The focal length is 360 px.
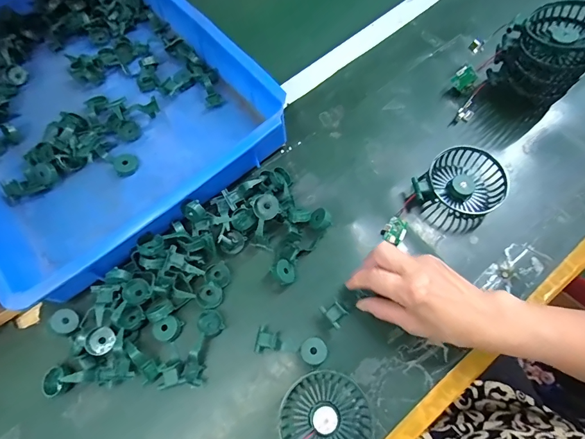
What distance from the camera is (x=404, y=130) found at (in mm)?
492

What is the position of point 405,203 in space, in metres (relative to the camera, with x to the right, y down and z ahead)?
(0.140, -0.020, 0.451)

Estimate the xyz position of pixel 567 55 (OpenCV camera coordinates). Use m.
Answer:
(0.311, -0.185, 0.409)

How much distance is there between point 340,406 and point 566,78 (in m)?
0.466

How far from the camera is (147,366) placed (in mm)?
382

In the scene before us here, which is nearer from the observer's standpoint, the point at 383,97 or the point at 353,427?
the point at 353,427

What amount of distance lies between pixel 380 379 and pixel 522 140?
0.363 meters

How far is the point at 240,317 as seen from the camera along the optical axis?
411 mm

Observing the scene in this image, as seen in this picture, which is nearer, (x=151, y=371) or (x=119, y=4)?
(x=151, y=371)

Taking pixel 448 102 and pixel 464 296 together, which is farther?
pixel 448 102

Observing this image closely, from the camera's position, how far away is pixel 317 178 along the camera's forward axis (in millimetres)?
472

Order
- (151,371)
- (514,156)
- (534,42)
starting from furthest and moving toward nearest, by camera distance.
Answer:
(514,156), (534,42), (151,371)

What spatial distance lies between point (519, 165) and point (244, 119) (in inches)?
14.29

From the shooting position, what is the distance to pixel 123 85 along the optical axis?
0.543 meters

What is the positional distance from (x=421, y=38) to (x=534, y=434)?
521mm

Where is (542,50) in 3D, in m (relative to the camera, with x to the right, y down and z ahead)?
(0.289, -0.195, 0.418)

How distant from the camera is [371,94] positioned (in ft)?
1.699

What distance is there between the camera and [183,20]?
1.735 feet

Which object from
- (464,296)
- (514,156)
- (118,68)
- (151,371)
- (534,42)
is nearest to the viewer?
(464,296)

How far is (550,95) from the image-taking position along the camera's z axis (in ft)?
1.520

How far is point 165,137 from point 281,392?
14.10 inches

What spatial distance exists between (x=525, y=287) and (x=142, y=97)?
0.554 m

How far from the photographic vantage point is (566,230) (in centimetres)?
43.0
